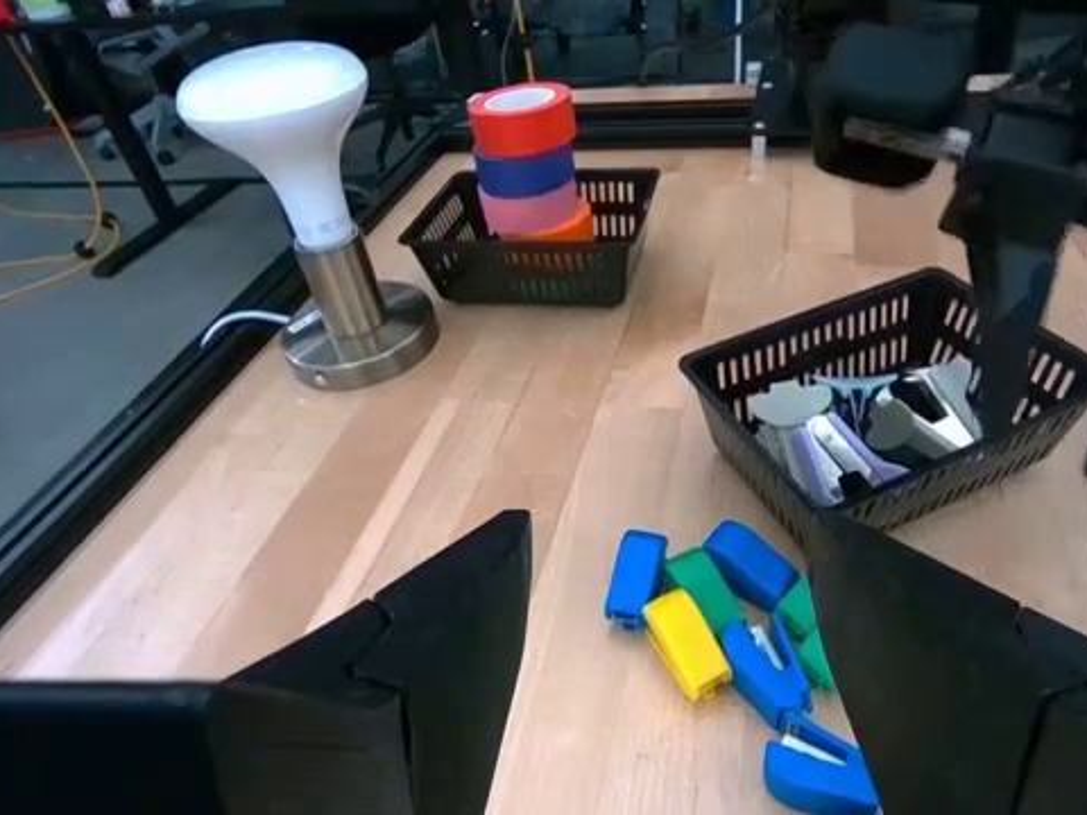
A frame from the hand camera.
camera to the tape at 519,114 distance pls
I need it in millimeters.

428 mm

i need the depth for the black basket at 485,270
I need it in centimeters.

48.4 cm

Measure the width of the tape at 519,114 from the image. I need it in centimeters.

6.1 cm

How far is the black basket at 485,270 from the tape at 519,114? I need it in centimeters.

10.2 cm

